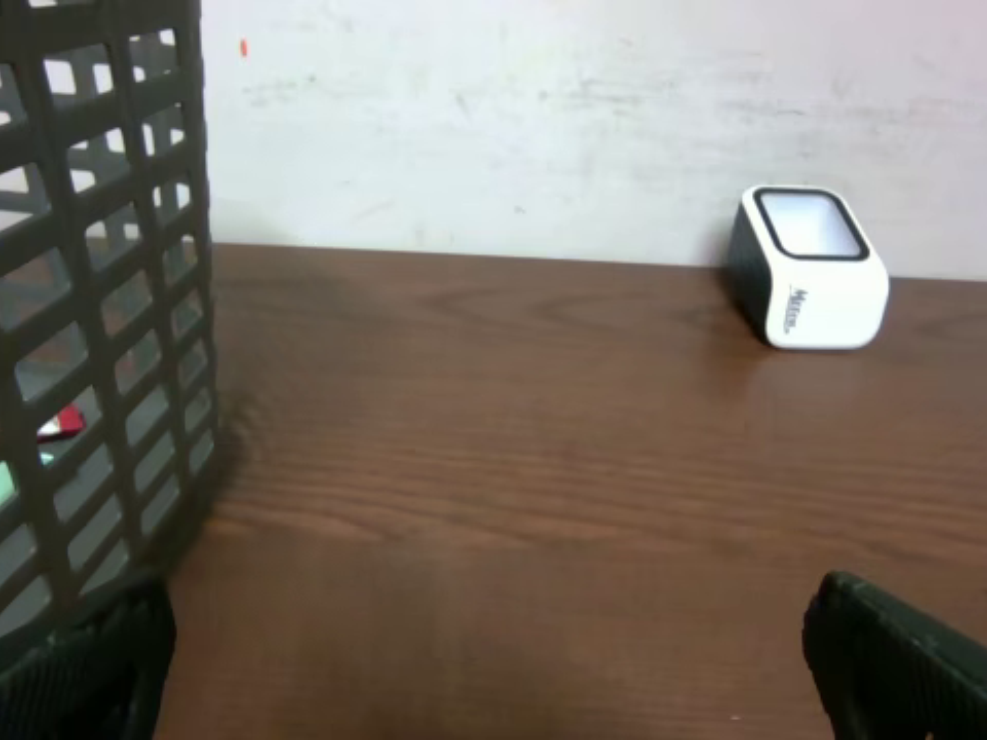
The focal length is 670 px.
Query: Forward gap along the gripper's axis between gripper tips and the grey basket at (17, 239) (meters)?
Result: 0.091 m
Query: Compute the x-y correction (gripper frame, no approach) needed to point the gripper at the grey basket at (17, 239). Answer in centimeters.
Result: 11.6 cm left; 2.9 cm up
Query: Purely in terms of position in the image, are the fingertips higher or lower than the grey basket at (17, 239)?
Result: lower
